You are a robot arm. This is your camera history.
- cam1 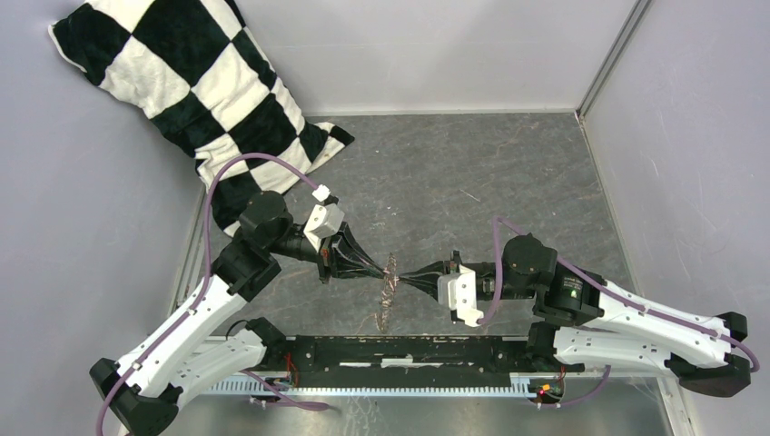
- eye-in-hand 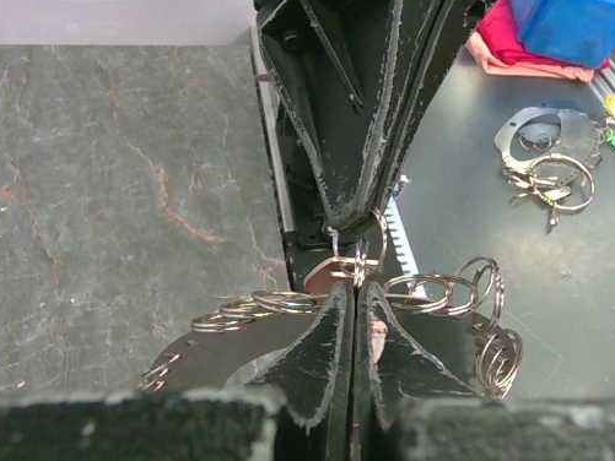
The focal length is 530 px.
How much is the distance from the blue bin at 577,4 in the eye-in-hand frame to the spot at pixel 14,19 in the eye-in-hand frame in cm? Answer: 75.7 cm.
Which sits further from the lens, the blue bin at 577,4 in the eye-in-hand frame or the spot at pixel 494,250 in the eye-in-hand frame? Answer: The blue bin at 577,4 in the eye-in-hand frame.
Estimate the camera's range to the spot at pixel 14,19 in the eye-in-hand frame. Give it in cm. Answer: 73.0 cm.
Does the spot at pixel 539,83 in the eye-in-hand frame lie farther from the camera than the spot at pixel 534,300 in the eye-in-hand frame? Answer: Yes.
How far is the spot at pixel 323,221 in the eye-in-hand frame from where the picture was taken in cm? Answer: 55.3 cm.
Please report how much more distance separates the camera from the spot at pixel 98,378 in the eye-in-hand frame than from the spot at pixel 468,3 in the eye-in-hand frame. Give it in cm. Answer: 29.1 cm.
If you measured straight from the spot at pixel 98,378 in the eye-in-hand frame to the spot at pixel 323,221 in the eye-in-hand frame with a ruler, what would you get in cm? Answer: 24.9 cm.
